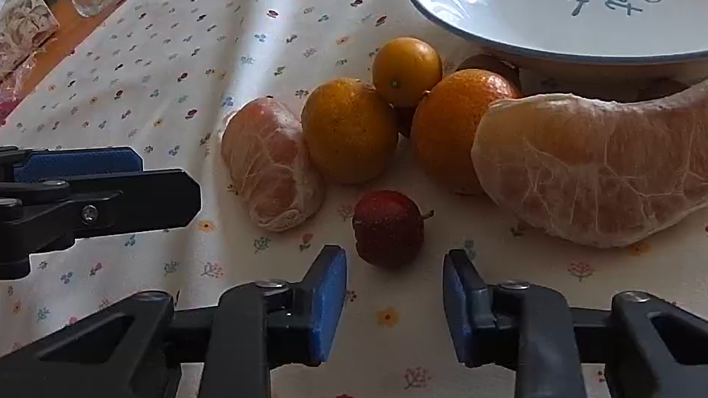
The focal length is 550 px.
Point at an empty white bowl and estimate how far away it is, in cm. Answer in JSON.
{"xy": [622, 42], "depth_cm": 21.7}
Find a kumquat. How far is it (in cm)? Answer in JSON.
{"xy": [407, 70], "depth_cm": 19.2}
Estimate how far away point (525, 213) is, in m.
0.154
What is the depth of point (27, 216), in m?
0.114
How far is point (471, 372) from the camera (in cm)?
14.4
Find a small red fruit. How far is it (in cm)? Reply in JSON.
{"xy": [388, 227], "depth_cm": 17.1}
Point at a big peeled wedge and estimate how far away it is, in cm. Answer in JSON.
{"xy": [614, 161], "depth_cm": 14.8}
